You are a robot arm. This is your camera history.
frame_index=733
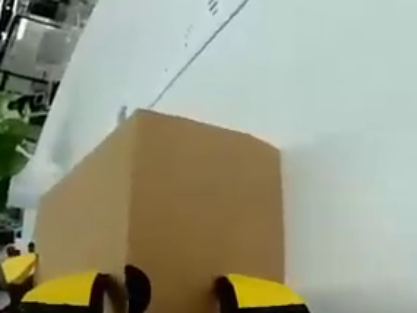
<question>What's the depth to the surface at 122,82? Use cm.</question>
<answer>Around 45.7 cm.</answer>
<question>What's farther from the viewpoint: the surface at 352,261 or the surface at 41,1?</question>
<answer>That's the surface at 41,1.</answer>
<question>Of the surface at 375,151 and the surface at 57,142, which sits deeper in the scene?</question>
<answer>The surface at 57,142 is the farther one.</answer>
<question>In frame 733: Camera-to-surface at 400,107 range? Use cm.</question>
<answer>The surface at 400,107 sits about 12.7 cm away.</answer>
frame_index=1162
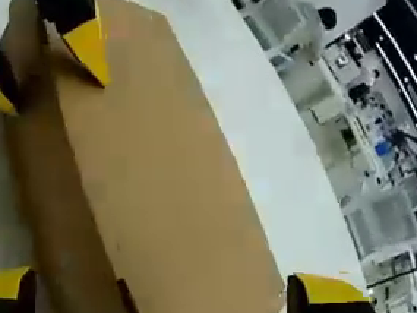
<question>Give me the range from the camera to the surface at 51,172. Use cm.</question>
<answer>The surface at 51,172 sits about 15.4 cm away.</answer>
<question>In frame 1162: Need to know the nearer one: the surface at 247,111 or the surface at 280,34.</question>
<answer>The surface at 247,111.</answer>
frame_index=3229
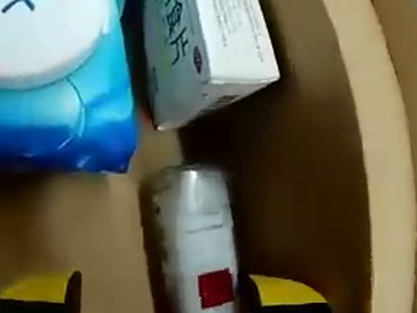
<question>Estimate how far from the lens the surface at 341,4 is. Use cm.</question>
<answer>Its depth is about 9.7 cm.</answer>
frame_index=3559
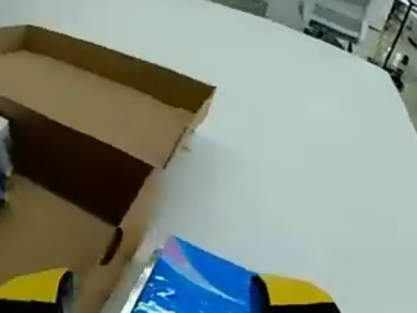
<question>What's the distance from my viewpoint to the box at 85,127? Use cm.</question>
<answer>It's about 24.4 cm away.</answer>
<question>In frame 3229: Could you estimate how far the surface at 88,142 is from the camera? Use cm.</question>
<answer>Close to 8.7 cm.</answer>
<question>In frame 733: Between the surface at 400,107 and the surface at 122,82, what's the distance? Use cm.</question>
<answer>About 41.1 cm, straight-line.</answer>
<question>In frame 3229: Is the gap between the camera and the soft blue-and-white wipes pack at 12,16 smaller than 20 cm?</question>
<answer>Yes.</answer>
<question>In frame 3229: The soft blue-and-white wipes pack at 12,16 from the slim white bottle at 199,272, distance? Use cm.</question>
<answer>Best guess: 11.1 cm.</answer>
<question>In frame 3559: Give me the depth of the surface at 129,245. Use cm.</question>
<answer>About 21.9 cm from the camera.</answer>
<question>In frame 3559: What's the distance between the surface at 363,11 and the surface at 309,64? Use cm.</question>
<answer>That's roughly 169.8 cm.</answer>
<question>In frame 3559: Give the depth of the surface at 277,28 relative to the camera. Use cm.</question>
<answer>80.7 cm.</answer>
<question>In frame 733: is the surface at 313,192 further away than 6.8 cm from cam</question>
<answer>Yes.</answer>
